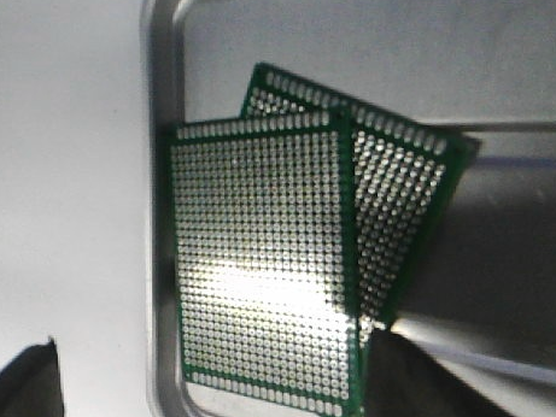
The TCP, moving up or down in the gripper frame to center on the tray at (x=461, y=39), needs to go 6 cm up.
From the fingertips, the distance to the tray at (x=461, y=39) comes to 9 cm.
